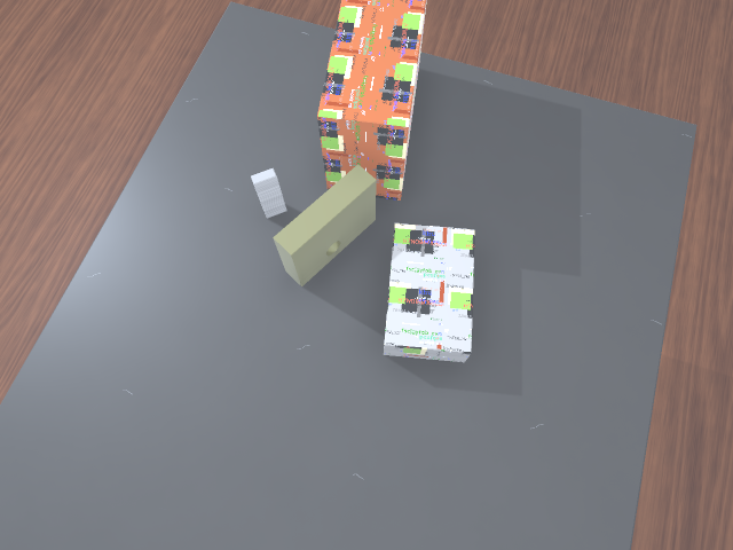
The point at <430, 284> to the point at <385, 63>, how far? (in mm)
About 197 mm

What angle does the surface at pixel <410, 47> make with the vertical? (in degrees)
About 90°

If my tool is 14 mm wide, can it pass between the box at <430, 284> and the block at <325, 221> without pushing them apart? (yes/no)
Yes

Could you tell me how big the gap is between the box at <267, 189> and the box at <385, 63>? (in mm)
About 47 mm

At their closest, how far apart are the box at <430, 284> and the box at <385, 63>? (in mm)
About 45 mm

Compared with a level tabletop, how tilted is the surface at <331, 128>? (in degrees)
About 90°

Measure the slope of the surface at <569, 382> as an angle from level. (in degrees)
About 0°

